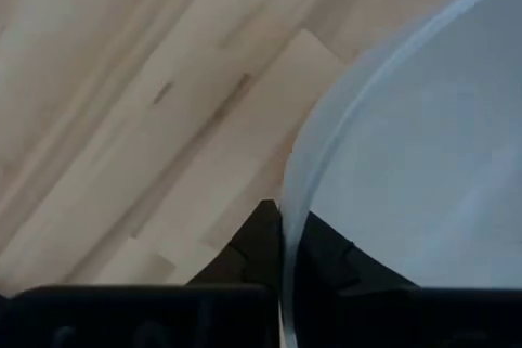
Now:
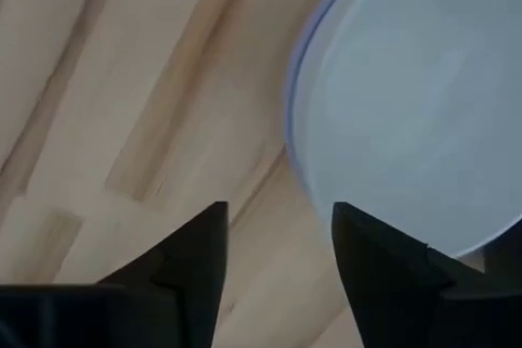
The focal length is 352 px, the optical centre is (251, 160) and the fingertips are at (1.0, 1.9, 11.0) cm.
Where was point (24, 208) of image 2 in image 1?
[134, 248]
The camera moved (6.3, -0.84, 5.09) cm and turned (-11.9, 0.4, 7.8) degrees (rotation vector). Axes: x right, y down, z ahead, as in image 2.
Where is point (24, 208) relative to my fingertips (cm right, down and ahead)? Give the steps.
In image 1: (134, 248)
Lens distortion: small
Without the rotation = (134, 248) rotated by (11.9, -0.4, -7.8) degrees = (143, 188)
Parallax in x = 143 - 24 = 119 px
Pixels from centre = 143 - 251 = -108 px
Depth = (focal length × move right - pixels from centre × move ahead) / parallax = (352 × 6.3 - (-108) × 5.09) / 119 = (2217.6 - (-549.72)) / 119 = 2767.32 / 119 = 23.3 cm
Right of the camera ≈ -15.2 cm
Down from the camera ≈ 3.2 cm
From the fingertips = (right, down, depth) - fingertips = (-15.2, 3.2, 23.3) - (1.0, 1.9, 11.0) = (-16.2, 1.3, 12.3) cm
Would closing now pinch that exact spot? no
